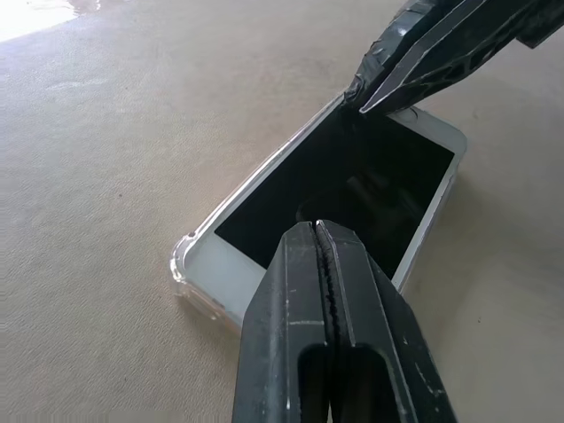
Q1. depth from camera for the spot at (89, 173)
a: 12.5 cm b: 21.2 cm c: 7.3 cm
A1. a

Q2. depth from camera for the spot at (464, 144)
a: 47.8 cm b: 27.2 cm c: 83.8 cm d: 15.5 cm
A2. d

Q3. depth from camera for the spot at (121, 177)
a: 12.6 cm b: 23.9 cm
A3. a

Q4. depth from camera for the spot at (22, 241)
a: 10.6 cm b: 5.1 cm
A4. a

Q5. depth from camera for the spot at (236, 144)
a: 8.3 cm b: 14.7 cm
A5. b

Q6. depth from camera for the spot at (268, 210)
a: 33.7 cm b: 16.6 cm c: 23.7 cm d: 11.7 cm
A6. d

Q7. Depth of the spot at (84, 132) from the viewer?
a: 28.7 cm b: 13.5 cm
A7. b

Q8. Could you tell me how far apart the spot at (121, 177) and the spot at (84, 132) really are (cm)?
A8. 2.8 cm.

